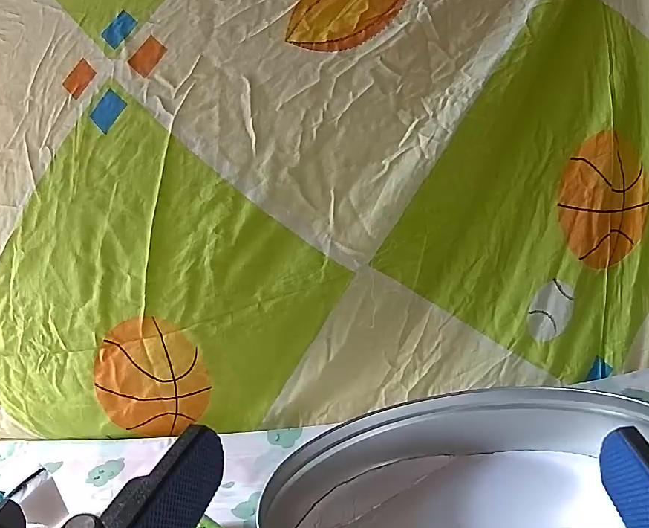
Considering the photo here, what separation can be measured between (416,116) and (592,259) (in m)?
0.261

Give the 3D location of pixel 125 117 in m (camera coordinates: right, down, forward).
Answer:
(-0.223, -0.159, 0.449)

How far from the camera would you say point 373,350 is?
48.8 centimetres

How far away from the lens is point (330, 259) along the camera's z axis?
461 mm

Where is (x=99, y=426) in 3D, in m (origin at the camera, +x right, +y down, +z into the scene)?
(-0.284, 0.188, 0.487)

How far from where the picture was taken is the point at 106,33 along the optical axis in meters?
0.445

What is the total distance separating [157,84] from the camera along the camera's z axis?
0.447 m

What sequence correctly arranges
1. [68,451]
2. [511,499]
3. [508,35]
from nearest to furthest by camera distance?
[511,499], [508,35], [68,451]

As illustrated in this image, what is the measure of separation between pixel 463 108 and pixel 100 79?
0.406 metres

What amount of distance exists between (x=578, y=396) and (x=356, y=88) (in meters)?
0.359

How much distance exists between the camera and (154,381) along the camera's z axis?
473 millimetres

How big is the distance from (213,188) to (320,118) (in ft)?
0.419

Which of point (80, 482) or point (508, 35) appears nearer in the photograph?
point (80, 482)

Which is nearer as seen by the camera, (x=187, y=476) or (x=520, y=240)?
(x=187, y=476)

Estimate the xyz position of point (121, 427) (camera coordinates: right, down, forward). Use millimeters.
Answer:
(-252, 186, 487)

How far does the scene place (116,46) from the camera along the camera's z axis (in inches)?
17.54

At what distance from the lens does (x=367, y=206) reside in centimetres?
45.4

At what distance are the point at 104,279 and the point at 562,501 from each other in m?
0.476

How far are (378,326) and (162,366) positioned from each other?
0.795 ft

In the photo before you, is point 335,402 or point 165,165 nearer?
point 165,165

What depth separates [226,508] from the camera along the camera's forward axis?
33.9 cm

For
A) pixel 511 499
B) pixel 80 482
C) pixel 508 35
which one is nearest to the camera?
pixel 511 499

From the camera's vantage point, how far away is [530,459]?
320mm
